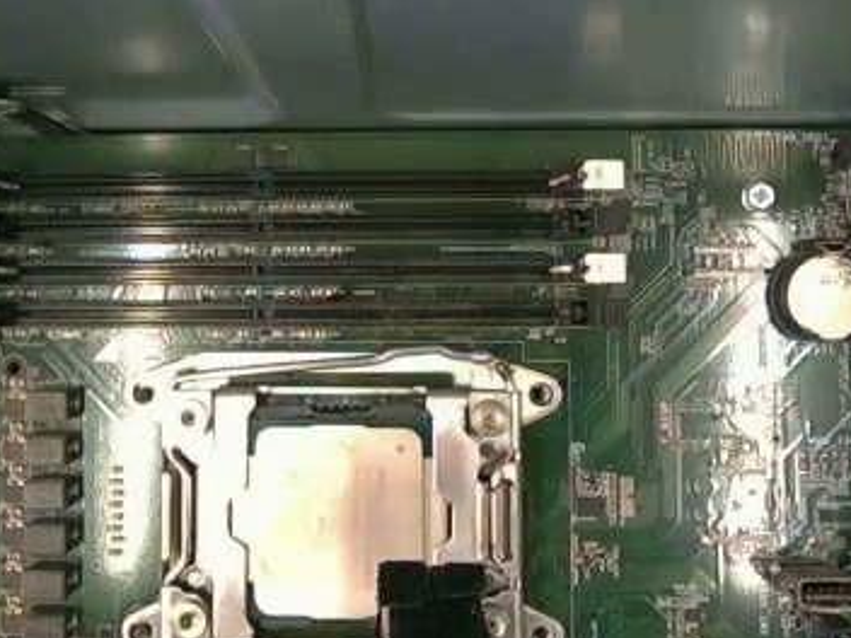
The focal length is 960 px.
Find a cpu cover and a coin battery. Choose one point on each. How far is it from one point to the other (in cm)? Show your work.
Cpu cover: pixel (337, 513), depth ~ 21.7 cm
Coin battery: pixel (823, 293), depth ~ 22.0 cm
Offset in the image plane ~ 12.2 cm
Depth offset = 22.0 - 21.7 = 0.3 cm
Distance = sqrt(offset in the image plane**2 + depth offset**2) = sqrt(12.2**2 + 0.3**2) = 12.2 cm
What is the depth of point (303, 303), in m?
0.226
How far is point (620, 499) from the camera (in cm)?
22.3
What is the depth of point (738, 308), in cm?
22.5
